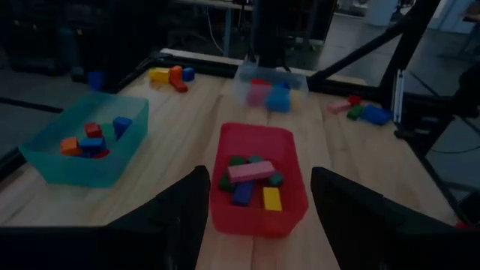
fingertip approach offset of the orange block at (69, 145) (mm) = 265
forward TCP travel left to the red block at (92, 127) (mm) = 316
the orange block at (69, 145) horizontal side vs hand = left
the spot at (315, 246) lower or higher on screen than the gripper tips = lower
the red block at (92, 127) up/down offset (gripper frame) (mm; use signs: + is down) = 77
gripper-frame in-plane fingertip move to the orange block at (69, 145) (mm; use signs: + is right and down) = -291, 91
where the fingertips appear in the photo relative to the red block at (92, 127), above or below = below
